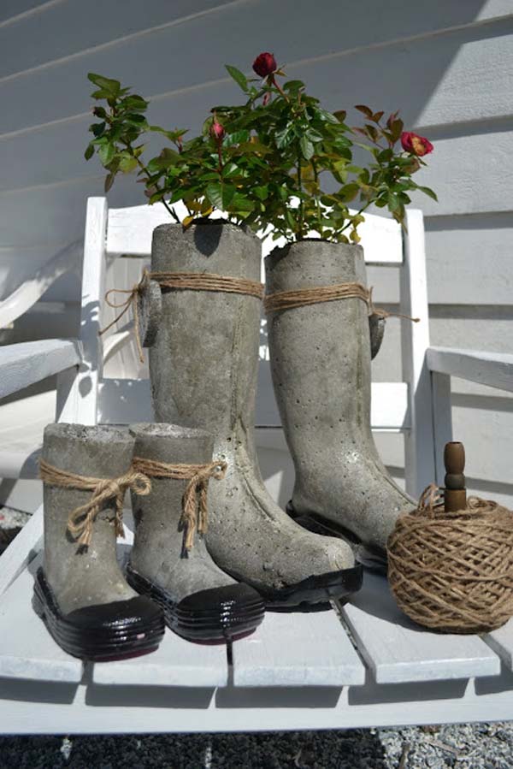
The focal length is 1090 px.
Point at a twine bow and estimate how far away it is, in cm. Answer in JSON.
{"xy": [97, 498], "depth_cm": 86.8}
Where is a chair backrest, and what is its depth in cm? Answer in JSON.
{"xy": [386, 395], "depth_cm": 133.8}
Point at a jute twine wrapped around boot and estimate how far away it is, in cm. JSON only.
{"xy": [327, 296], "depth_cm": 110.0}
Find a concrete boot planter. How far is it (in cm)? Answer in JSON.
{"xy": [227, 410], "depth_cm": 103.5}
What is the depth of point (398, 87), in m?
1.49
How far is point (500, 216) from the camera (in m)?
1.44
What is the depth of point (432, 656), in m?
0.82
